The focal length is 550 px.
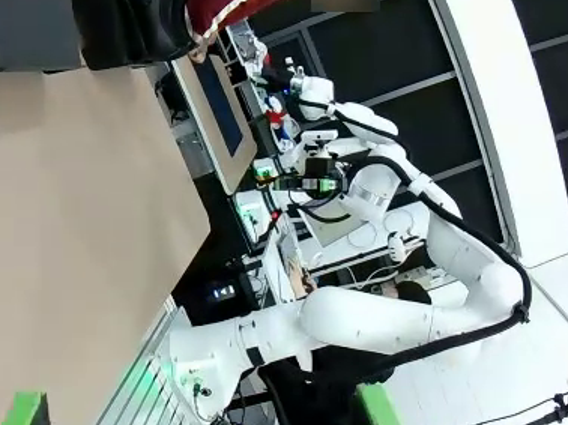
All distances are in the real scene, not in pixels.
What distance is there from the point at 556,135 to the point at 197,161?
3.297m

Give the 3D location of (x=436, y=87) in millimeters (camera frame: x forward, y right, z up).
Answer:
(4453, 1310, 1058)

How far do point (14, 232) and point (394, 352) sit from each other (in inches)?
28.37

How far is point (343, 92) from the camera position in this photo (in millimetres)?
4590

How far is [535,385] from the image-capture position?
2.929 m

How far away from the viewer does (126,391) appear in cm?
86.4

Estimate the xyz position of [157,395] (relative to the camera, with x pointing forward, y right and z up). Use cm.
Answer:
(96.1, -23.3, -34.4)

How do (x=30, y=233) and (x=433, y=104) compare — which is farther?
(x=433, y=104)

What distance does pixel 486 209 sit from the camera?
4.680 metres

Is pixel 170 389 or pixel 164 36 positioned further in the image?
pixel 170 389

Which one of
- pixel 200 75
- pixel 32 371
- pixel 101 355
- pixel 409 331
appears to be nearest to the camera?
pixel 32 371

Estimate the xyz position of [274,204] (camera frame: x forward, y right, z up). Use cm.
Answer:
(223.1, -3.9, 3.1)

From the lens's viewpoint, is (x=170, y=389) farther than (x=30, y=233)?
Yes

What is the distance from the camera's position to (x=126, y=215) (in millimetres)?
790

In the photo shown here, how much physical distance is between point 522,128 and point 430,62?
936 millimetres

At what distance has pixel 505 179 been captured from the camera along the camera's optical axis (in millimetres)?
4315

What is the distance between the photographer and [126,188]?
0.823 meters

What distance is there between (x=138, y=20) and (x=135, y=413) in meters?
0.671

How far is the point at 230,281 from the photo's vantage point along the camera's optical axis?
9.281 ft

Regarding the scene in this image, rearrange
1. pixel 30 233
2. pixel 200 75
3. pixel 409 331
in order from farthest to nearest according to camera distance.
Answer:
pixel 200 75 → pixel 409 331 → pixel 30 233

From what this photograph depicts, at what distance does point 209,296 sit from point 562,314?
8.008 feet

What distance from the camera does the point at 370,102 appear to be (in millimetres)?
4563

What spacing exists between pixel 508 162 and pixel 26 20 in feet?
14.224
